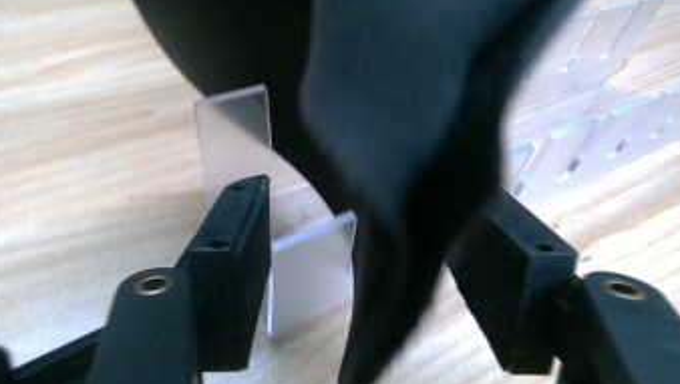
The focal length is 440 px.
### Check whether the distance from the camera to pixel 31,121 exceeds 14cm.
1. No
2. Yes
2.

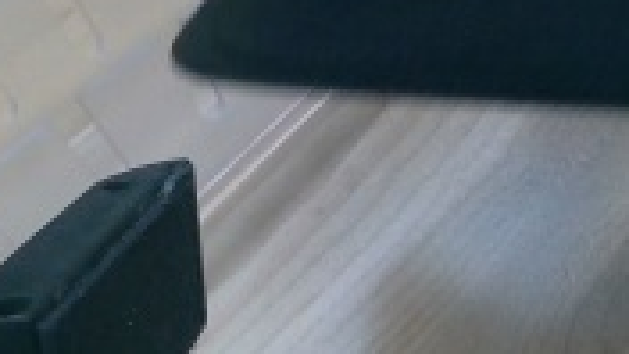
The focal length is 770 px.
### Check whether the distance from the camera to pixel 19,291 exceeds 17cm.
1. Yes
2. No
2.

